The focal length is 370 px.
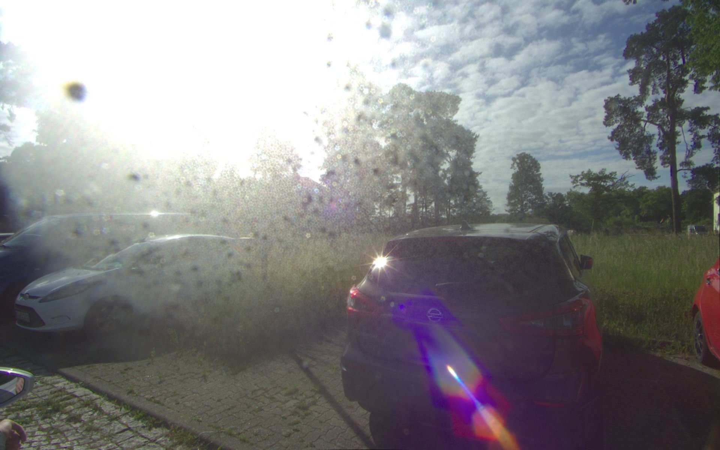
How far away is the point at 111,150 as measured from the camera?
89.8 feet

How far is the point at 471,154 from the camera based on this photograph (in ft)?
153

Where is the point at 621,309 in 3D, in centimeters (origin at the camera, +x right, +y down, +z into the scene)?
(404, 116, 569)

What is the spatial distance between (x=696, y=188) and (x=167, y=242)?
42196mm

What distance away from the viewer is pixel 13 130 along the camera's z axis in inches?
1434

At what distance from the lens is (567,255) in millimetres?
2706

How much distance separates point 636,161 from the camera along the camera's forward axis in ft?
123

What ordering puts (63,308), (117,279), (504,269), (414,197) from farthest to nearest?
(414,197)
(117,279)
(63,308)
(504,269)

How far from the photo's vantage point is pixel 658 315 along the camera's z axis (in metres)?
5.31

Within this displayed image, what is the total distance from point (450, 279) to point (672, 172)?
4141 centimetres

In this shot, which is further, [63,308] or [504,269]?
[63,308]

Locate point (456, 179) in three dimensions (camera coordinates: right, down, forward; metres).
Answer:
(12.18, -6.40, 46.84)

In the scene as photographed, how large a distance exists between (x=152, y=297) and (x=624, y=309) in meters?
7.47

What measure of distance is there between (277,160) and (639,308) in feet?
218

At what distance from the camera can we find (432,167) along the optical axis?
170 ft

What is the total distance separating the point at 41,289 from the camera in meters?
5.43

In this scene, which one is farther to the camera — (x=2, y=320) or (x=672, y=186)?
(x=672, y=186)

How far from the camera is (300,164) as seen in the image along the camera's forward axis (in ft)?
210

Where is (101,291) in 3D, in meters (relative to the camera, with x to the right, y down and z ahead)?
(-3.96, 0.88, 5.62)

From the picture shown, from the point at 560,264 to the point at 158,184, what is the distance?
74.2 m

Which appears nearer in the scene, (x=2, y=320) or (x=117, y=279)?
(x=117, y=279)

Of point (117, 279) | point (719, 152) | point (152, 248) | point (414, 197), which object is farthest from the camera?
point (414, 197)

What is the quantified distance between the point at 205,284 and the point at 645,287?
25.4 feet
